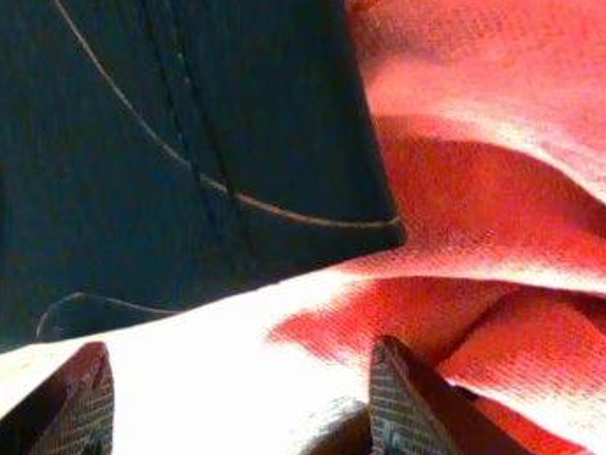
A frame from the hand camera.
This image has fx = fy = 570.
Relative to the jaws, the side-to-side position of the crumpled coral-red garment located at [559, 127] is 43 millimeters right.
